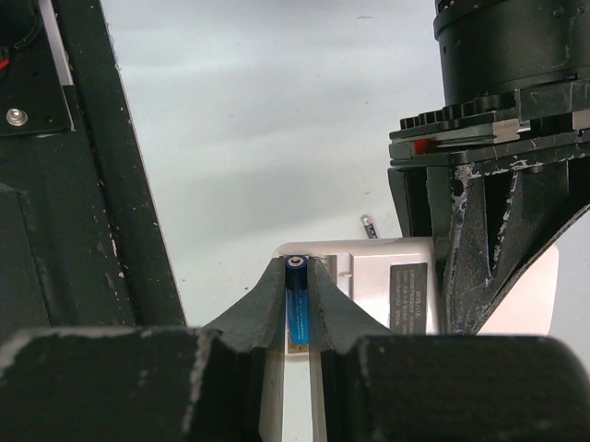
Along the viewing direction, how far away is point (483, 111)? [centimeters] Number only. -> 13.4
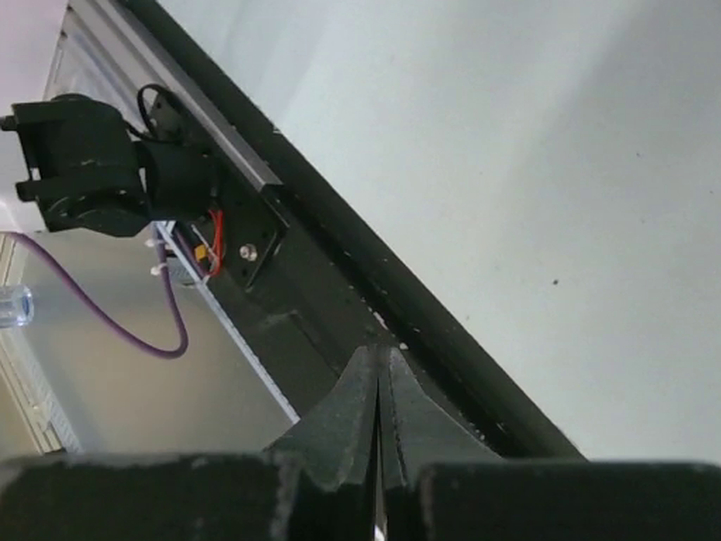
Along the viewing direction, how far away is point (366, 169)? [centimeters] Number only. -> 38.3
